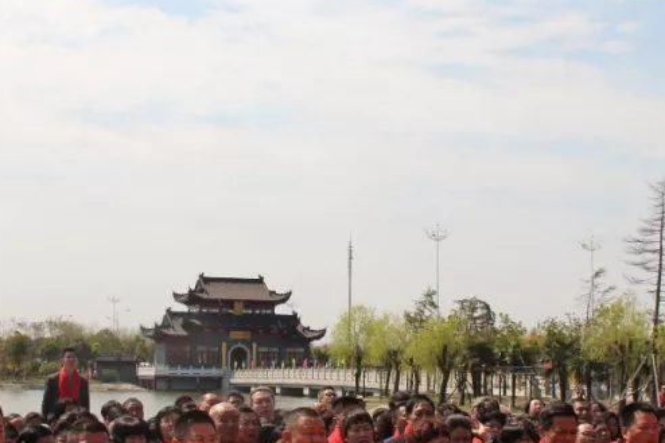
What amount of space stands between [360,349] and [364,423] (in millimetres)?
50369

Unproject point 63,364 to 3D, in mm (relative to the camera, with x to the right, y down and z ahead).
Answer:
(-3011, 1605, 12508)

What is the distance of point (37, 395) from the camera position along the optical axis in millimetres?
43263

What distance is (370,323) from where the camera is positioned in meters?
58.2

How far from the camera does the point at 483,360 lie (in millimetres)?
45566

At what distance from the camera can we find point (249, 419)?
970 centimetres

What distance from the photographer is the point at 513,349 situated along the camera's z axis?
44.3 meters

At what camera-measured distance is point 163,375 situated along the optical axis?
61.2m

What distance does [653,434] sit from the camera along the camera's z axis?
7.46m

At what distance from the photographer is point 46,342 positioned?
223ft

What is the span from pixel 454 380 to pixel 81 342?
3709 centimetres

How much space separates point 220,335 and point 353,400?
62.5 metres

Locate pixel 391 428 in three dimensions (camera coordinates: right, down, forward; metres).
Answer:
(0.59, 2.08, 11.12)

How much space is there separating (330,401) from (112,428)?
3468mm

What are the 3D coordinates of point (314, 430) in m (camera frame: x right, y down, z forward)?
(-0.10, 1.15, 6.13)

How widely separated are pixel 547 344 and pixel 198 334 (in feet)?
111

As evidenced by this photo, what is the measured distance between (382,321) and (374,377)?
17.8 feet

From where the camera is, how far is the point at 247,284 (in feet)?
254
